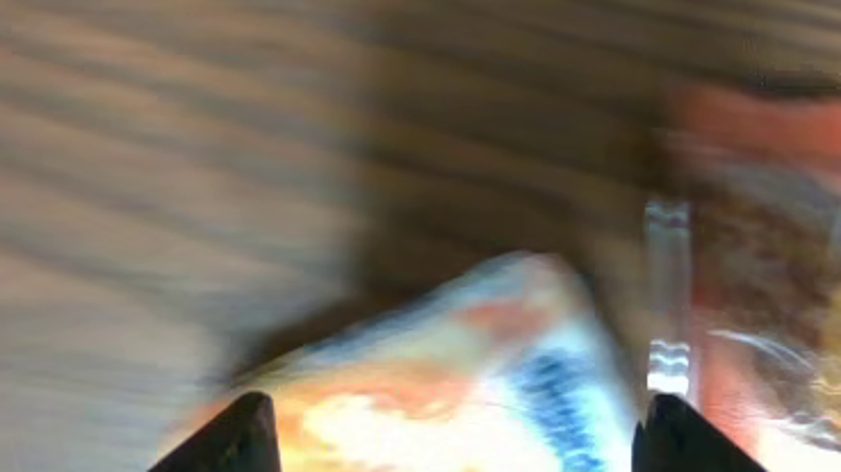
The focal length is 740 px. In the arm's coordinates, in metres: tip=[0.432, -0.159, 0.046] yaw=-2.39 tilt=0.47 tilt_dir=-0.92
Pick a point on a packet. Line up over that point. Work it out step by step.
Packet: pixel (456, 416)
Spot straight below the gripper: (437, 359)
Offset right in the image ~ 0.003 m
Offset up in the image ~ -0.010 m
Image right, in the arm's axes = (cos(yaw), sin(yaw)) = (cos(-2.39), sin(-2.39)) = (-0.731, -0.683)
Image up, in the arm's axes = (-sin(yaw), cos(yaw)) = (0.683, -0.731)
Move = offset right * image right + offset up * image up = 0.003 * (-0.731, -0.683) + (-0.010) * (0.683, -0.731) = (-0.009, 0.005) m
New position = tip + move = (0.432, -0.159) + (-0.009, 0.005) = (0.423, -0.154) m
Length of the move = sqrt((-0.009)**2 + 0.005**2) = 0.010 m
Lined up before moving (within 0.02 m)? 0.010 < 0.02, so yes
